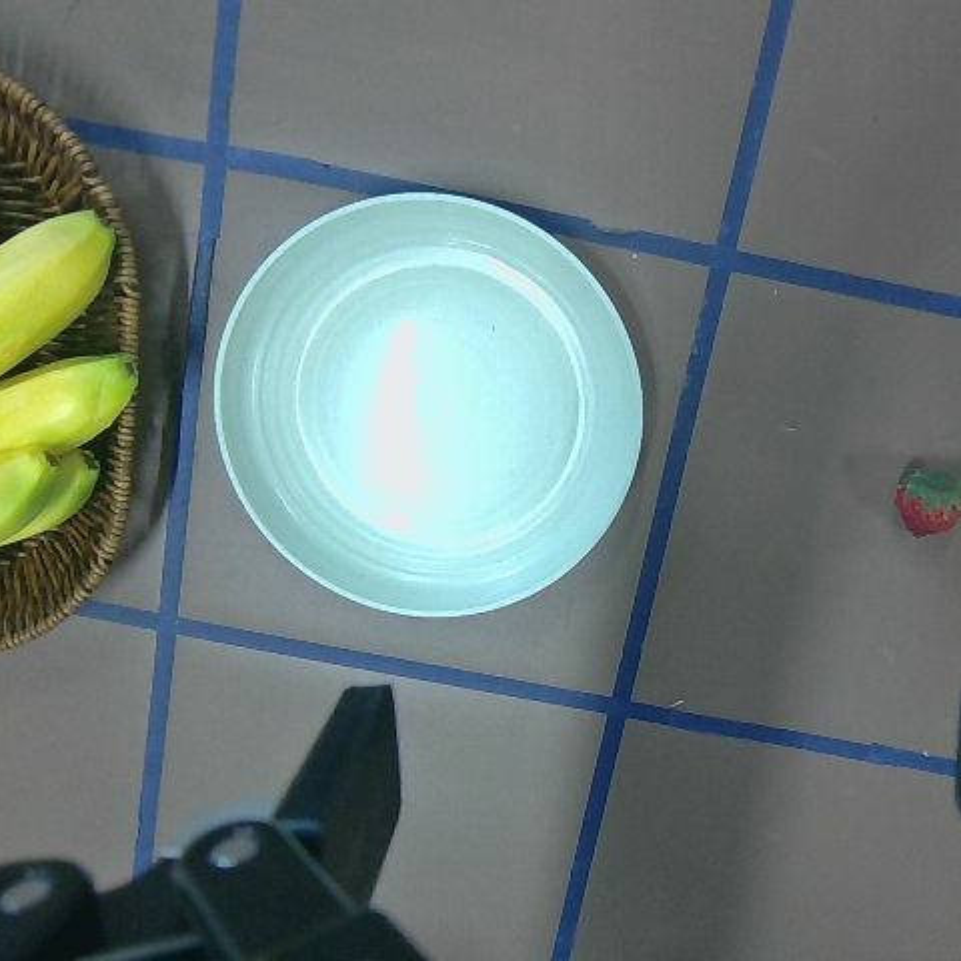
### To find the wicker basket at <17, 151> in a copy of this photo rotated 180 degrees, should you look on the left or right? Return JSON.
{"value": "right"}

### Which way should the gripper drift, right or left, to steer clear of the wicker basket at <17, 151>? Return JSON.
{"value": "right"}

